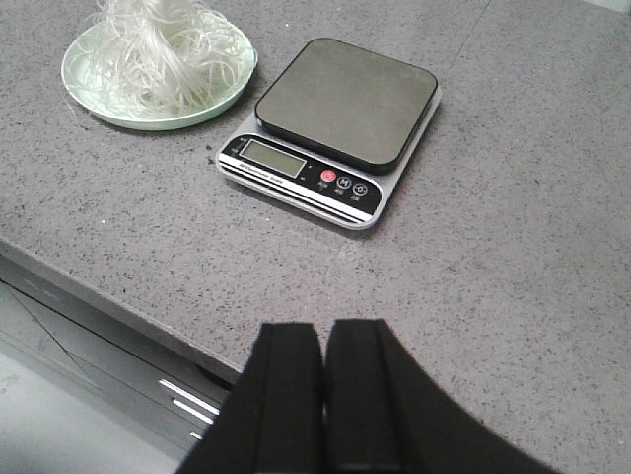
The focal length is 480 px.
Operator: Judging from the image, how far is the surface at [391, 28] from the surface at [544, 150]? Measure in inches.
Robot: 9.2 in
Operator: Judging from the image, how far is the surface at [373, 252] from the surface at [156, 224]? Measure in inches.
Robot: 6.9 in
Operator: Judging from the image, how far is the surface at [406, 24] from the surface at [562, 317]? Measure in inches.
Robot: 15.3 in
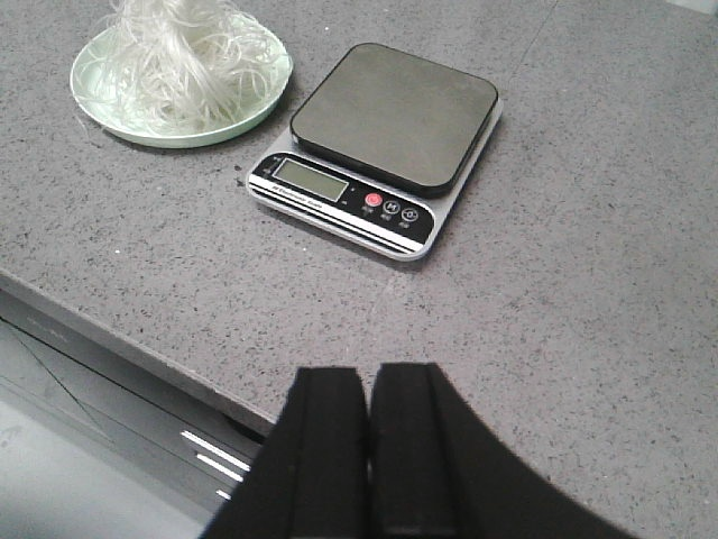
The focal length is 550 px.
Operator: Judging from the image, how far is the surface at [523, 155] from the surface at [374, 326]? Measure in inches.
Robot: 8.4 in
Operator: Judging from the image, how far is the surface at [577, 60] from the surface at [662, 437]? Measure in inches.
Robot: 15.1 in
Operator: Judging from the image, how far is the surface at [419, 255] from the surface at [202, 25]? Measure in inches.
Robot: 9.8 in
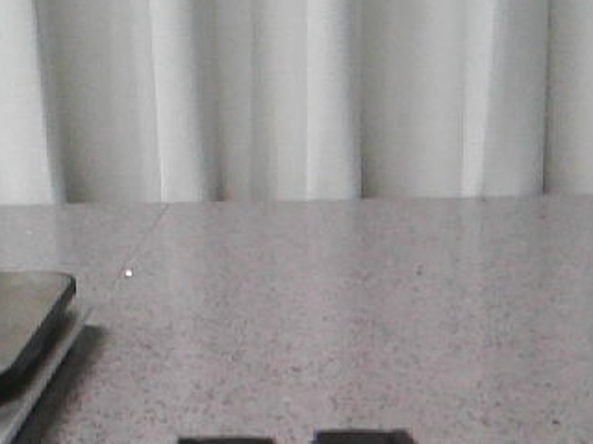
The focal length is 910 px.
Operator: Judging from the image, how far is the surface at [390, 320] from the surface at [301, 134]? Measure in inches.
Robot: 12.5 in
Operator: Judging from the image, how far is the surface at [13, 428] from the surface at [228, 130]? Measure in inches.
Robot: 18.9 in
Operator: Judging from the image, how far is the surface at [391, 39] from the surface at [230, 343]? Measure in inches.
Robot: 15.1 in
